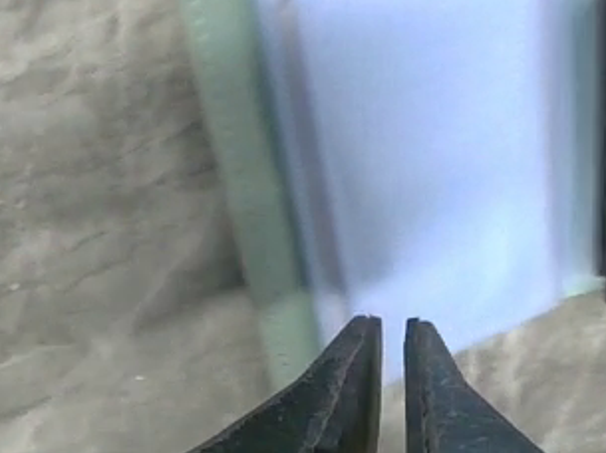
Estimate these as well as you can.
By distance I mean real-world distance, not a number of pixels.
range point 247,62 to point 60,312	6.0 centimetres
line length point 382,124 to point 320,88	1.6 centimetres
camera range to point 320,88	14.8 centimetres
point 247,62-to-point 177,436 depth gap	2.8 centimetres
point 217,271 distance to camera	16.5 centimetres
